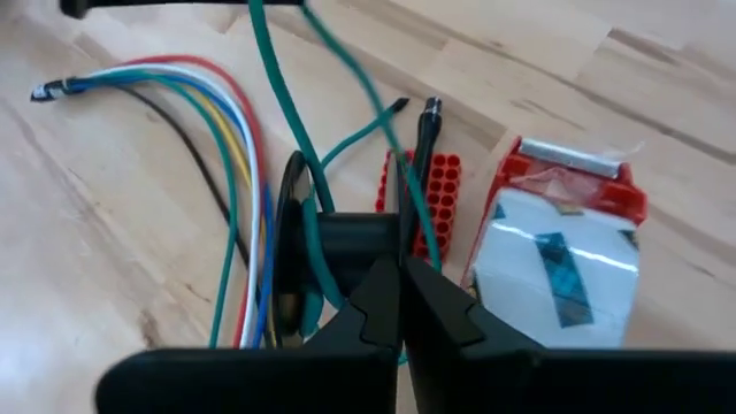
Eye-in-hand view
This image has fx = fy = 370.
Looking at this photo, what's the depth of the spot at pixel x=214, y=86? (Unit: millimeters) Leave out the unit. 298
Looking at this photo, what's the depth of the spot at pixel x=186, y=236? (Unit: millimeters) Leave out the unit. 273
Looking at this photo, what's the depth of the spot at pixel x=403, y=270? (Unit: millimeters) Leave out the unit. 91
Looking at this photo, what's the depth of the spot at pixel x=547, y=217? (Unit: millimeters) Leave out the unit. 132
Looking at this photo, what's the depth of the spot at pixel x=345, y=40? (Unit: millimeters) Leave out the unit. 279
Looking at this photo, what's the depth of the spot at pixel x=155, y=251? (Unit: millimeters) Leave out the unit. 278
